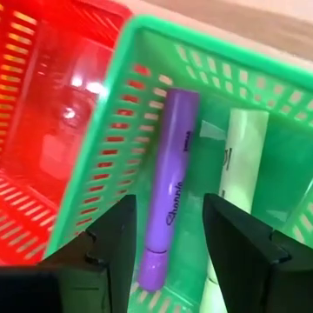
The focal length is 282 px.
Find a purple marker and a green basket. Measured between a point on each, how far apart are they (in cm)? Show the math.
Purple marker: pixel (169, 186), depth ≈ 15.4 cm
Green basket: pixel (245, 130), depth ≈ 13.6 cm
Offset across the image ≈ 4.6 cm
Depth offset = 15.4 - 13.6 = 1.8 cm
Distance = √(offset across the image² + depth offset²) = √(4.6² + 1.8²) = 4.9 cm
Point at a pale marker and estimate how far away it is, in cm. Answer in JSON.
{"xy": [238, 186], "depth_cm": 14.0}
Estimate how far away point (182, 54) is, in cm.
11.8
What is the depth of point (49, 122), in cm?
20.3
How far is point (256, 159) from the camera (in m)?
0.138
